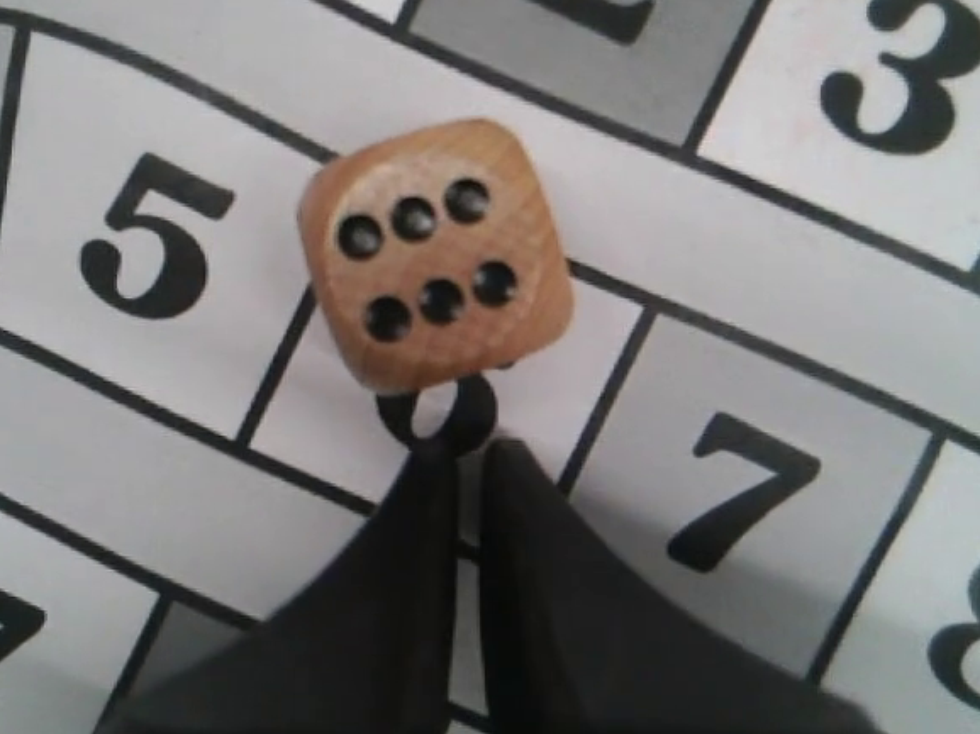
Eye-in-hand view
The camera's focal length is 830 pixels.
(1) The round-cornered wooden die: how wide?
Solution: 2.8 centimeters
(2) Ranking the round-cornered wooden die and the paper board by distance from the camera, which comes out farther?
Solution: the paper board
